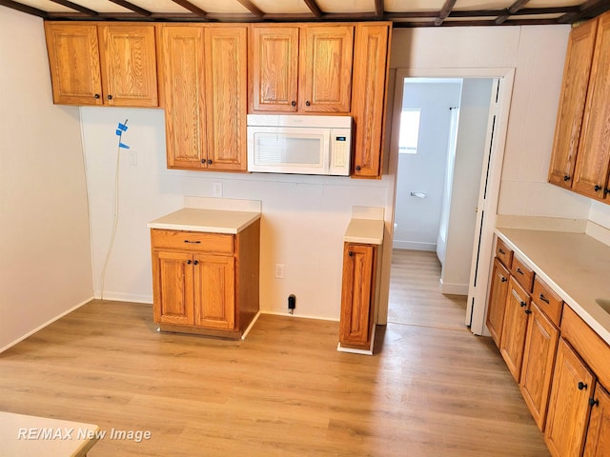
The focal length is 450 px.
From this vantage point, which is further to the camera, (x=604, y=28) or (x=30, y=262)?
(x=30, y=262)

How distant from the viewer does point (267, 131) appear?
10.5ft

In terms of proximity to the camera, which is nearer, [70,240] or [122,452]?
[122,452]

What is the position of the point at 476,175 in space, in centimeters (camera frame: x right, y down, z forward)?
(164, -51, 430)

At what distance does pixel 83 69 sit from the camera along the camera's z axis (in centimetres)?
337

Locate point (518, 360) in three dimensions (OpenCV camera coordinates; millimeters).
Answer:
(1270, 783, 2666)

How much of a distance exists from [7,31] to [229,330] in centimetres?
256

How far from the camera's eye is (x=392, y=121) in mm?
3387

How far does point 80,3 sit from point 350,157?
2085 millimetres

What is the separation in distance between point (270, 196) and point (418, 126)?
305 centimetres

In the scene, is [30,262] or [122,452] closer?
[122,452]

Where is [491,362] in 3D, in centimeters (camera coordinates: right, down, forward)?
(132, 95, 317)

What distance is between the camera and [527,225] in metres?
3.34

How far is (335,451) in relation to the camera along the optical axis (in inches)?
90.1

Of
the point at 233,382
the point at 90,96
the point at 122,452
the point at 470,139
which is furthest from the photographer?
the point at 470,139

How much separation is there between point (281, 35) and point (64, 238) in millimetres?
2383

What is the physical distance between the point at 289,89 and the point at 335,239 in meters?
1.24

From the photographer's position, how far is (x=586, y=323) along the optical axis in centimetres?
186

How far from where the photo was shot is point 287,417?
2.54 metres

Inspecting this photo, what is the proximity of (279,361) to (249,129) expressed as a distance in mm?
1660

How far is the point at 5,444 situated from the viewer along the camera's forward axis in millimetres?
1103

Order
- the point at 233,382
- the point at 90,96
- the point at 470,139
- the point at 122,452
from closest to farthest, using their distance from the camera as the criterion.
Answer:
the point at 122,452 < the point at 233,382 < the point at 90,96 < the point at 470,139

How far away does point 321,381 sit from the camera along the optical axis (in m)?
2.91
